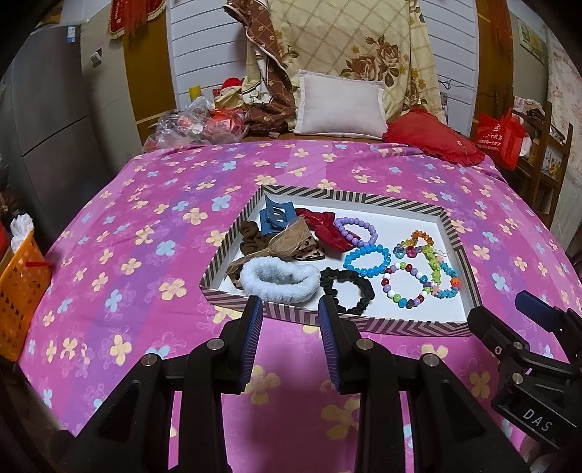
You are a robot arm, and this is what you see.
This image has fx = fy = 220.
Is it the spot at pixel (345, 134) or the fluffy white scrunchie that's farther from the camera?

the spot at pixel (345, 134)

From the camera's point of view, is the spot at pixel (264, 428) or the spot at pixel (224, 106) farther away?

the spot at pixel (224, 106)

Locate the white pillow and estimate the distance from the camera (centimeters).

(341, 106), 80.7 cm

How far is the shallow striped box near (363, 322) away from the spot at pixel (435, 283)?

approx. 13.2 cm

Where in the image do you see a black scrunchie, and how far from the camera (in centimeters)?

(346, 289), 25.9 cm

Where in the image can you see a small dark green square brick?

not in the image

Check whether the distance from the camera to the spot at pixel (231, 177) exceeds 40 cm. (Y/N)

Y

